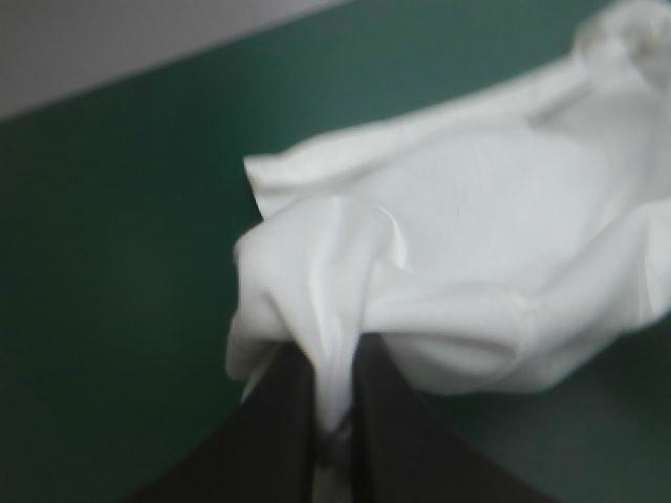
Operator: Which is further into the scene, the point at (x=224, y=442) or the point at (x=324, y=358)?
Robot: The point at (x=324, y=358) is deeper.
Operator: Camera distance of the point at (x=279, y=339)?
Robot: It's roughly 4 in from the lens.
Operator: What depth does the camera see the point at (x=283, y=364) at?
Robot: About 4 in.
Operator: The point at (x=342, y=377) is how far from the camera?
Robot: Depth: 4 in.
